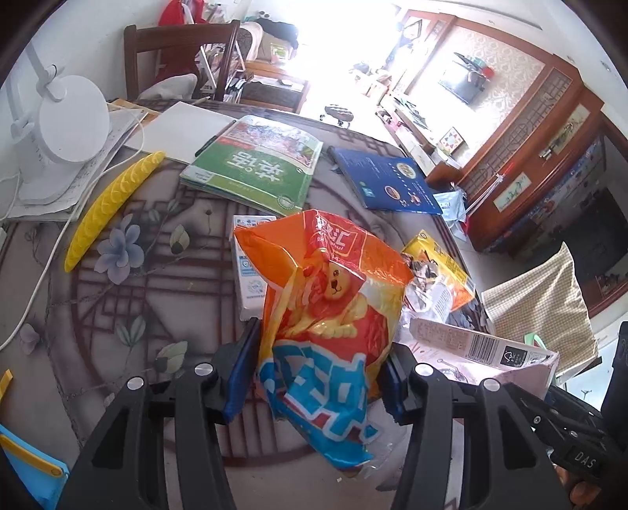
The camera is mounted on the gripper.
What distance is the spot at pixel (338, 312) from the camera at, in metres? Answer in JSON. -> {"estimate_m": 0.083}
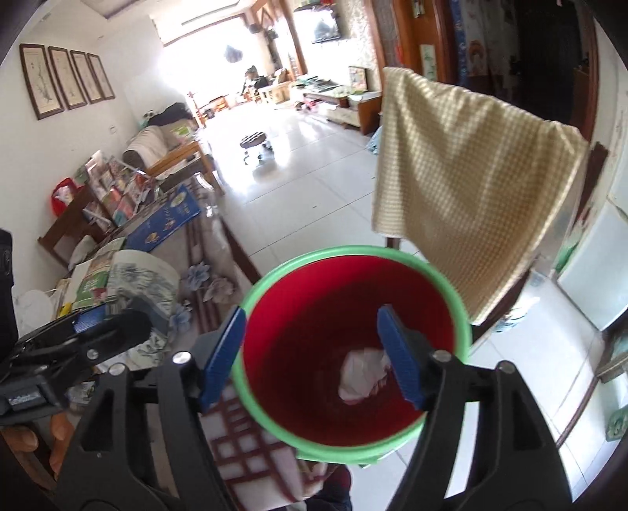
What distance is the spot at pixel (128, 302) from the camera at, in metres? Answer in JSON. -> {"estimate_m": 0.102}
